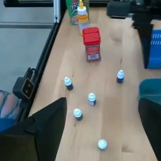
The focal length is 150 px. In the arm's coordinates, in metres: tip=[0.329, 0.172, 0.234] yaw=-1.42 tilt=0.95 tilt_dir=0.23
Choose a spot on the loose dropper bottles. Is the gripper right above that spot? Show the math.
Loose dropper bottles: at (91, 98)
Going straight down, the gripper lands at: (107, 151)
Offset right in the picture ≈ -0.030 m
Offset up in the picture ≈ 0.111 m
Picture right, in the arm's axes = (cos(yaw), sin(yaw)) = (cos(-1.42), sin(-1.42)) = (0.150, -0.989)
Picture up, in the arm's axes = (-sin(yaw), cos(yaw)) = (0.989, 0.150)
Move = offset right · picture right + offset up · picture up = -0.030 · (0.150, -0.989) + 0.111 · (0.989, 0.150) = (0.105, 0.046) m
Target = tip + move = (0.329, 0.172) + (0.105, 0.046) = (0.434, 0.218) m
Length of the move = √(0.105² + 0.046²) = 0.115 m
Lined up (within 0.02 m)? 0.115 ≥ 0.02, so no
